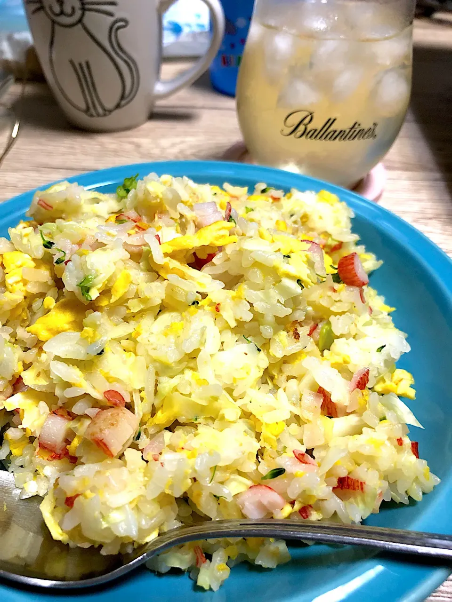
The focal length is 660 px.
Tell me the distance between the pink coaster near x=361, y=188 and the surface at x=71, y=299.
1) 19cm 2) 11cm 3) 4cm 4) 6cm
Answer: 1
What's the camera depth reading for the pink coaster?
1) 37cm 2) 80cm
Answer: 1
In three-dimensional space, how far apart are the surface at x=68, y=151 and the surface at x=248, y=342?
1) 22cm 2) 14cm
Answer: 1
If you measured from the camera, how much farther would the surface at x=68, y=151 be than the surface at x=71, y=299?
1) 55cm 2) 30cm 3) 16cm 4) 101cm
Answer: 3
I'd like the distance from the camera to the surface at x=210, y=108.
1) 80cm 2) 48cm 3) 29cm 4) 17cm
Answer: 2
